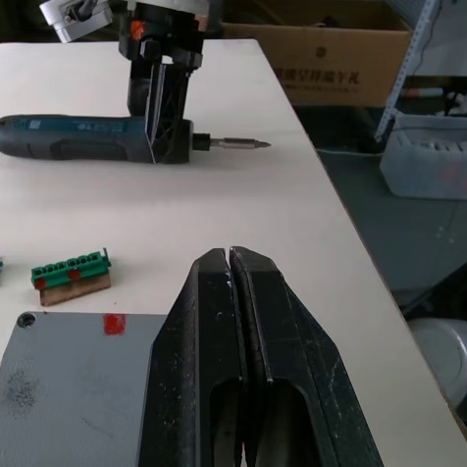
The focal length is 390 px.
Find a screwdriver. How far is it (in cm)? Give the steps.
Position in the image: (40, 137)
Edges: (131, 161), (132, 117)
Size in pixels = √((132 - 131)² + (161 - 117)²) = 44 px
Physical size ≈ 3.8 cm
Depth = focal length × physical size / size in pixels = 390 × 3.8 / 44 = 33.7 cm
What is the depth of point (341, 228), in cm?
28.6
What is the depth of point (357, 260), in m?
0.264
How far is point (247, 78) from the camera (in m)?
0.449
